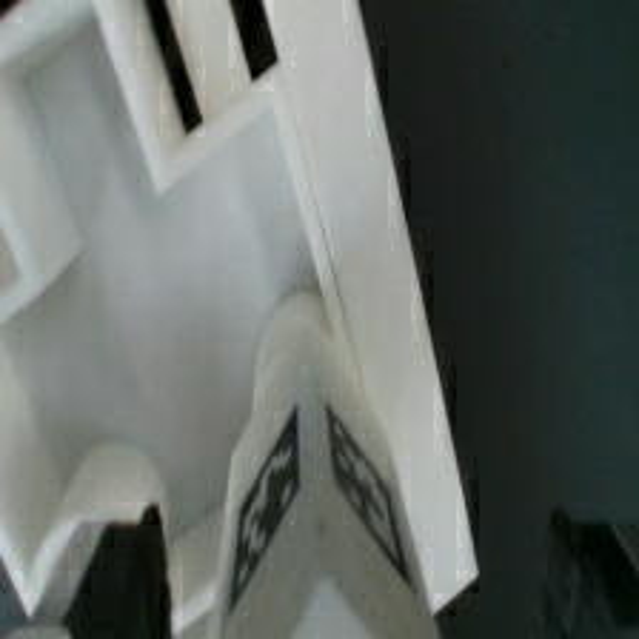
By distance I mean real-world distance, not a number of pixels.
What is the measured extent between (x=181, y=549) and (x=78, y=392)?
0.044 m

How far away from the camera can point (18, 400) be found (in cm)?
14.1

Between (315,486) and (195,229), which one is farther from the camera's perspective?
(195,229)

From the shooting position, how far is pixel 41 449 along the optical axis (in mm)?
146

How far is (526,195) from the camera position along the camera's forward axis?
154 mm

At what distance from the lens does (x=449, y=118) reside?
14.6cm

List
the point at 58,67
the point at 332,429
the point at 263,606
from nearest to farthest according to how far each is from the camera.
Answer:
the point at 263,606 → the point at 332,429 → the point at 58,67

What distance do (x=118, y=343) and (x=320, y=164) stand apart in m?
0.077

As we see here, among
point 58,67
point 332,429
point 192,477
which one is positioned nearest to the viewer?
point 332,429

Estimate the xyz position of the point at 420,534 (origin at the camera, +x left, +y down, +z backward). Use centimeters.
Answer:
(-3.0, 3.8, -13.9)

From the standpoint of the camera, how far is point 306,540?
0.071 m

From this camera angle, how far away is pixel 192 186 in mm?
139

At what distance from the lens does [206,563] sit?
0.142 metres

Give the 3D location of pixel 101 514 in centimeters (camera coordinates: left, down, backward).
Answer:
(6.3, 3.2, -12.9)

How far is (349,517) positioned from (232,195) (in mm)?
81

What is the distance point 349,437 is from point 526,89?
95 millimetres

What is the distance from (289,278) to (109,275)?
5.6 centimetres

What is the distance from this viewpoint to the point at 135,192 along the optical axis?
0.452 ft

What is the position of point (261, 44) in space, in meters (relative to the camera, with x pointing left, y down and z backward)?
(0.019, -0.045, -0.134)

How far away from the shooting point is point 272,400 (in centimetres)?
11.5

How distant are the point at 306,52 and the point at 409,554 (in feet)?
0.230

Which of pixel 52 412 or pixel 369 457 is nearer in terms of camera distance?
pixel 369 457

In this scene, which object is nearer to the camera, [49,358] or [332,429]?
[332,429]
